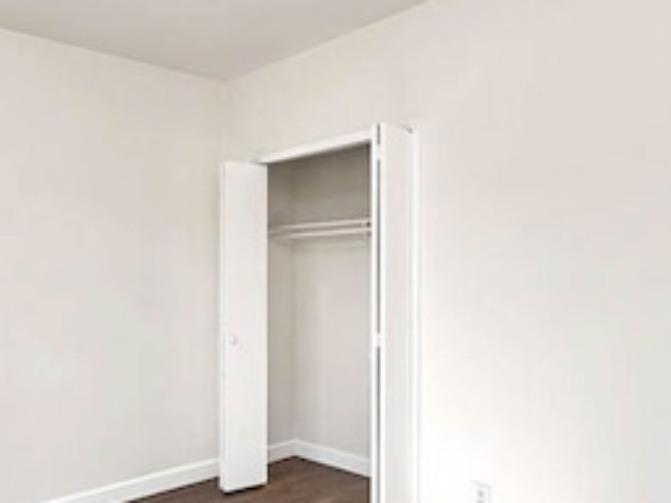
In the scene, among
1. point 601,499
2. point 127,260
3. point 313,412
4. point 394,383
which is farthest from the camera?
point 313,412

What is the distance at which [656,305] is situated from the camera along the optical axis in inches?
94.4

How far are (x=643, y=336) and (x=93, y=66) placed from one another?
119 inches

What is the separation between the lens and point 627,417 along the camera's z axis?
7.99ft

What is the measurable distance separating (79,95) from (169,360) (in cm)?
163

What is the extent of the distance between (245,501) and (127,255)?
1.59m

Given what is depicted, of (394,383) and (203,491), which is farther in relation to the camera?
(203,491)

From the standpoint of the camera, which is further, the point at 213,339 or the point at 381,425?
the point at 213,339

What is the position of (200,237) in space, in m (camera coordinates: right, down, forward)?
(-0.89, -0.08, 4.00)

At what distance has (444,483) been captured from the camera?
2936 millimetres

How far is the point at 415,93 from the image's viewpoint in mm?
3155

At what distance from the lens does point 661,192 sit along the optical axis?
241cm

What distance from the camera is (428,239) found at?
307 cm

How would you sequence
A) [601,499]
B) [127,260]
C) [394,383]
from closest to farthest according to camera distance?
[601,499] → [394,383] → [127,260]

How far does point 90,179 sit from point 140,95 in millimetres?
623

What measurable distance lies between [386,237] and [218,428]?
6.14 feet

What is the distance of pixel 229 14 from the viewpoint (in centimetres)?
315

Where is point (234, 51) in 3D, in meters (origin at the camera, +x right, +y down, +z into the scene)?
(-0.60, -1.13, 3.64)

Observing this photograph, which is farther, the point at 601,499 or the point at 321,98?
the point at 321,98

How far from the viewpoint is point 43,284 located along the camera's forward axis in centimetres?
324

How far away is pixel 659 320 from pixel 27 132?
302cm

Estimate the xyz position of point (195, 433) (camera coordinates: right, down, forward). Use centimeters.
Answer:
(-91, 117, 390)

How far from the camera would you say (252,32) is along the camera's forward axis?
3.39 m
